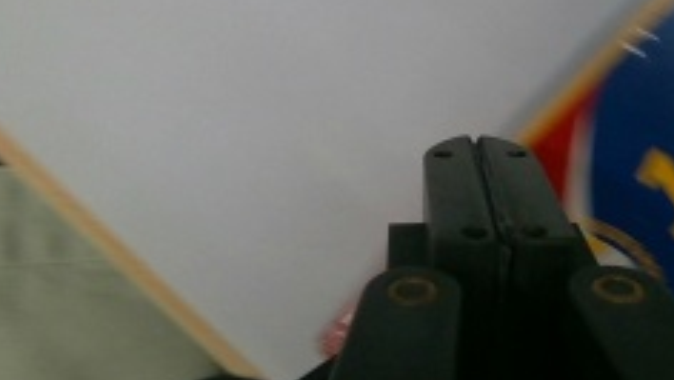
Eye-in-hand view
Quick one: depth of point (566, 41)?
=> about 6.2 in
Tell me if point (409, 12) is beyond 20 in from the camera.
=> no
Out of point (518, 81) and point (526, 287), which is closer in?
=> point (526, 287)
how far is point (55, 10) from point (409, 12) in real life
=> about 4.0 in
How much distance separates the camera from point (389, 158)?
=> about 6.7 in
